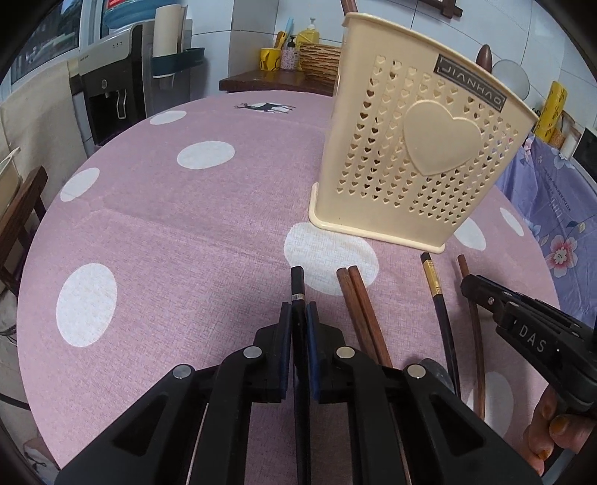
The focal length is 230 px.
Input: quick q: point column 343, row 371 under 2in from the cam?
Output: No.
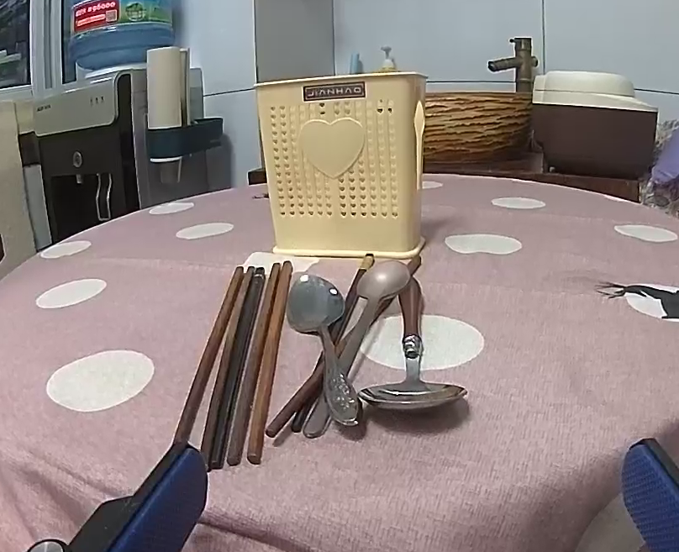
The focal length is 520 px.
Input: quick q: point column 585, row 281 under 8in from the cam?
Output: No.
